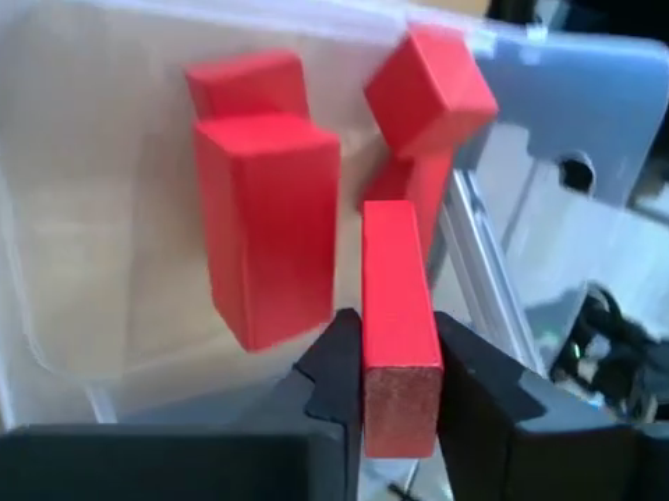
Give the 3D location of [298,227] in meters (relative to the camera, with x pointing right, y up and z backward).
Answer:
(-0.009, 0.006, -0.119)

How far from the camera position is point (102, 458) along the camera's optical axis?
0.118ft

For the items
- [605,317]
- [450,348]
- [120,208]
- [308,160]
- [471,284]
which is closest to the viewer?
[450,348]

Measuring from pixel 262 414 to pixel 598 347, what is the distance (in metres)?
0.417

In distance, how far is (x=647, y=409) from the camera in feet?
1.168

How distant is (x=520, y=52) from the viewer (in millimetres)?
164

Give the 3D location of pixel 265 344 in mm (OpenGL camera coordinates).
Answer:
(-20, -27, -132)

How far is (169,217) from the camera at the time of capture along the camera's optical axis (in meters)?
0.155

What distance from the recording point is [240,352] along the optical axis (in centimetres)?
20.3

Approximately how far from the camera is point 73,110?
0.404 feet

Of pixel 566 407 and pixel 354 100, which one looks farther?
pixel 354 100

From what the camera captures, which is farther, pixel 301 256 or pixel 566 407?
pixel 301 256

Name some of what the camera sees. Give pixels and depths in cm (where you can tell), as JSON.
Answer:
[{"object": "clear bin", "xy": [63, 166]}, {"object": "flat red block", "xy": [399, 326], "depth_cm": 8.7}]

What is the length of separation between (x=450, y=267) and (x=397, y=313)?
0.519ft

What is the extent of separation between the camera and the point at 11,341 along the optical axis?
140 mm

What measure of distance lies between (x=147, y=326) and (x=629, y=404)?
386 mm

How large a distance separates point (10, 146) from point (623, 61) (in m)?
0.187

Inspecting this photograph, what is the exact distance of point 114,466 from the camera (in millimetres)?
36
